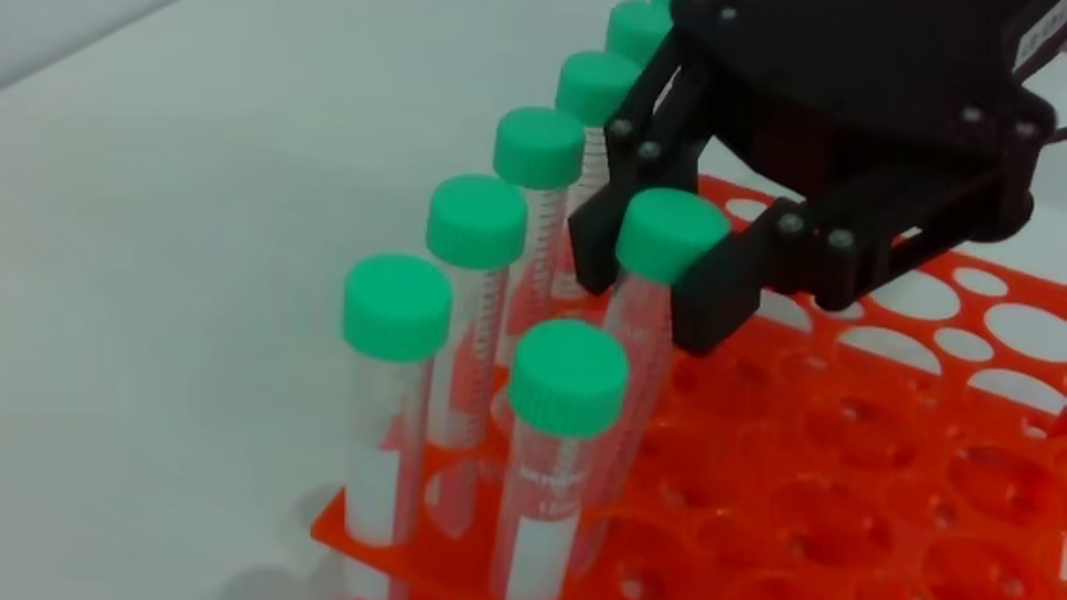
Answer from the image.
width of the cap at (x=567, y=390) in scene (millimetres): 20
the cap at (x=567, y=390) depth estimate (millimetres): 195
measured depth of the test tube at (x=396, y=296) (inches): 8
